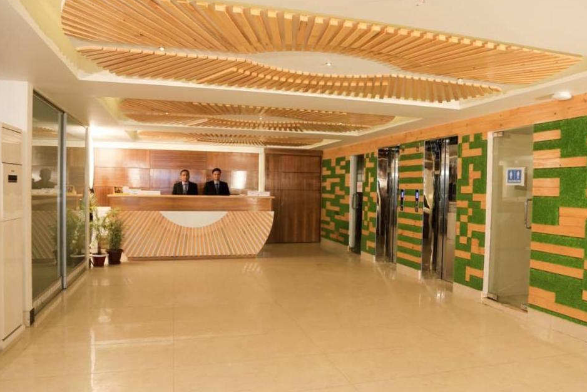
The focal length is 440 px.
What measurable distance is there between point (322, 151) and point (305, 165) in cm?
64

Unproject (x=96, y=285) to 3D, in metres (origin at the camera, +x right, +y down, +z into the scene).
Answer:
(-3.11, 1.42, 6.98)

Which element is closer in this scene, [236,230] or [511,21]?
[511,21]

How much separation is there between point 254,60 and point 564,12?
2596mm

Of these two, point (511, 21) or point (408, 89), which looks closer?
point (511, 21)

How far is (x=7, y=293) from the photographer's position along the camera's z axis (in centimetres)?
435

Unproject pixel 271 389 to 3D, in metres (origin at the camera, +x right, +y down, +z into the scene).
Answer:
(-0.18, 1.54, 3.46)

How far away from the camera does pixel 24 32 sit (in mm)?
3324

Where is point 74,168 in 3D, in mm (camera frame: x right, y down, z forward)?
(-3640, -453, 7388)

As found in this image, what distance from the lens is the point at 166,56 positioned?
4095 millimetres

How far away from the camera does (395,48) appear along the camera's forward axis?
3.70 m

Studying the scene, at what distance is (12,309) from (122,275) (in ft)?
10.9

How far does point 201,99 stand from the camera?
5858 mm

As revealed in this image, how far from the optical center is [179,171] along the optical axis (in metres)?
11.9

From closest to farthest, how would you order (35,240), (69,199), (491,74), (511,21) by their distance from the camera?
(511,21) → (491,74) → (35,240) → (69,199)

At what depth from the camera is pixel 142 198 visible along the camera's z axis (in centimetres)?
908

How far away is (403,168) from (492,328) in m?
4.01

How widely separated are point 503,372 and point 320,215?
9106 mm

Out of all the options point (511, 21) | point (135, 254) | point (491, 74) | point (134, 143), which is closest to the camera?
point (511, 21)

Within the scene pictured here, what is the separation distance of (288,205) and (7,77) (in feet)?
28.0

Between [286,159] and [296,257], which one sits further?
[286,159]

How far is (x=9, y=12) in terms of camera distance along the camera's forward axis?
295cm

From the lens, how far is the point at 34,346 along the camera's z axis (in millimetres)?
4359
